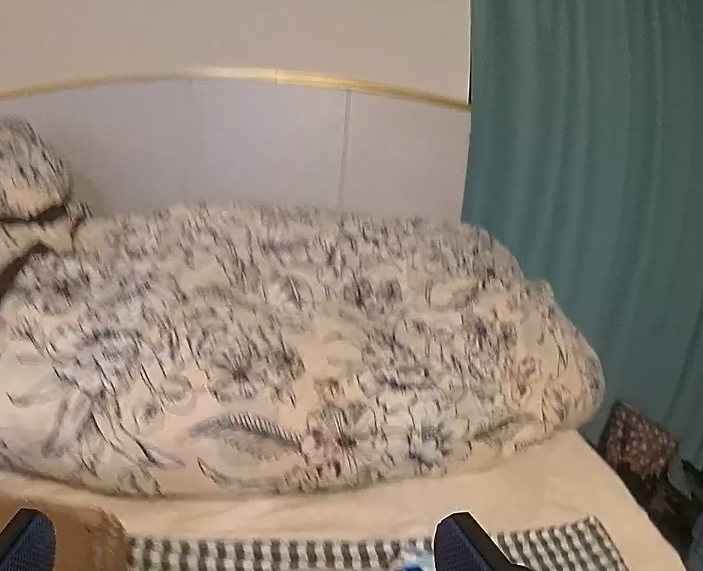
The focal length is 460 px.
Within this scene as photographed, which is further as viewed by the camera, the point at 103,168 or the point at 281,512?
the point at 103,168

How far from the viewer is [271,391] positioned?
1.636ft

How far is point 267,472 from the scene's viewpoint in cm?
46.7

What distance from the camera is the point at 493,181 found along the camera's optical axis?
4.225ft

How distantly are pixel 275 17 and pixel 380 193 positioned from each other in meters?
0.538

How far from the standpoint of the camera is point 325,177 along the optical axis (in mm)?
1174

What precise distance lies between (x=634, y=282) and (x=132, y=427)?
5.448ft

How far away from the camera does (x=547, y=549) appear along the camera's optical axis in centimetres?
44.7

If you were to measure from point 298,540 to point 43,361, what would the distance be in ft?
1.117

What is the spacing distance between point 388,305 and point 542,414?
0.289 metres

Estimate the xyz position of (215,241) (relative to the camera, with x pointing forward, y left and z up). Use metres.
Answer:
(0.668, 0.198, 0.069)

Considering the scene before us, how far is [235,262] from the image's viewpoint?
0.659 meters

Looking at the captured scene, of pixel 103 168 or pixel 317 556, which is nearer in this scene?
pixel 317 556

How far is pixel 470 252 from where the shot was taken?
0.831 m

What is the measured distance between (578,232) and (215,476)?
133.9 cm

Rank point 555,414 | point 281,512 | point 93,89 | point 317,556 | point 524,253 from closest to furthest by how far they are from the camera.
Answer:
point 317,556 < point 281,512 < point 555,414 < point 93,89 < point 524,253

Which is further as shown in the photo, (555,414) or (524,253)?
(524,253)

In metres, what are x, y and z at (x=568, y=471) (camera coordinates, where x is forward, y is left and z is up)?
(0.607, -0.343, -0.253)

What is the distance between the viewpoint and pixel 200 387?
468 millimetres

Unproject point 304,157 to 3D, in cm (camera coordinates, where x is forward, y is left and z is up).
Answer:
(115.0, 10.7, 32.9)

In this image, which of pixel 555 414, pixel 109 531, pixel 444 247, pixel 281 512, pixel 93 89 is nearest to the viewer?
pixel 109 531

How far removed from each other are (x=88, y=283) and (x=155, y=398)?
204 mm

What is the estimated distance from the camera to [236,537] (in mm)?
419
